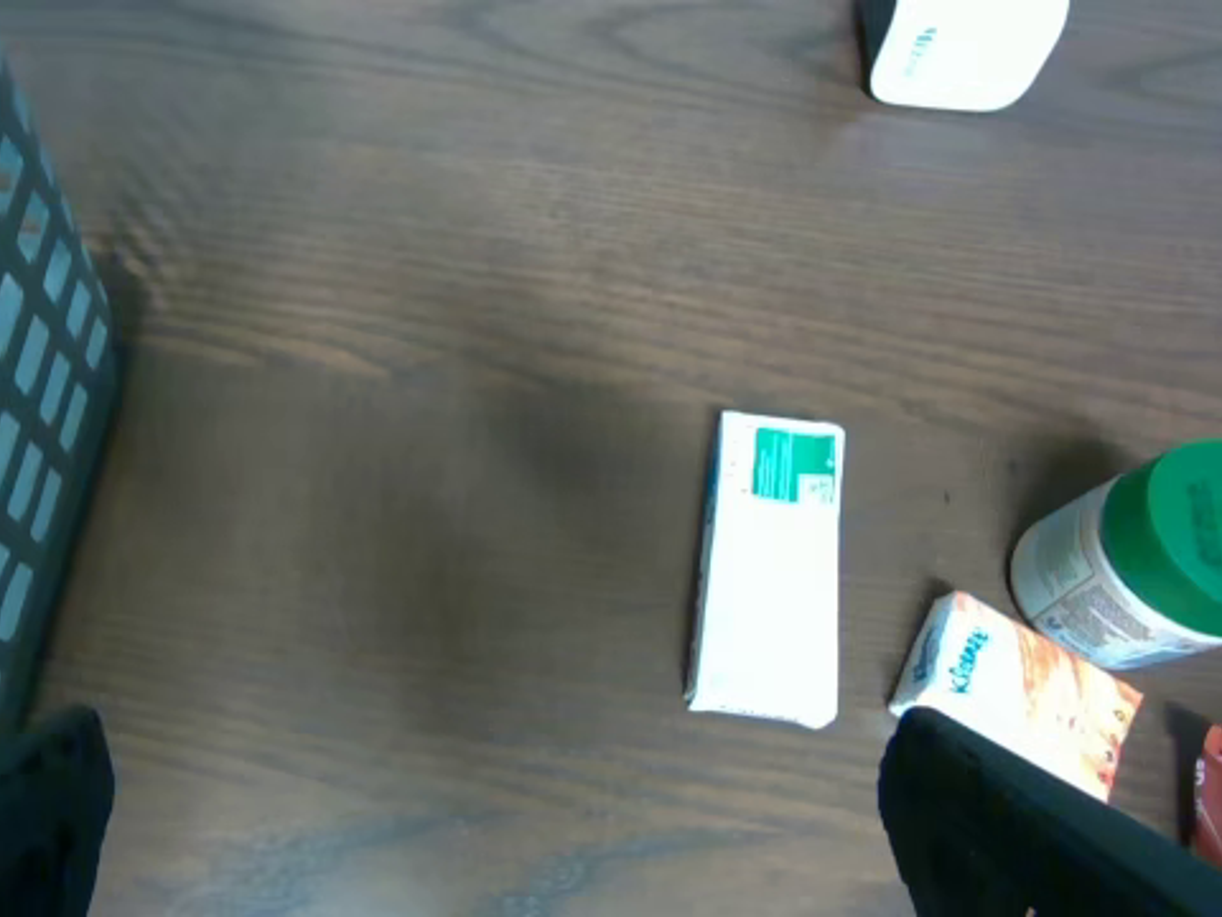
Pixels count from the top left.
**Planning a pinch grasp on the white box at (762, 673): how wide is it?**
~0.052 metres

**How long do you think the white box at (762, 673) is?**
~0.122 metres

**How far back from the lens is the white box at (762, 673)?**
~0.304 metres

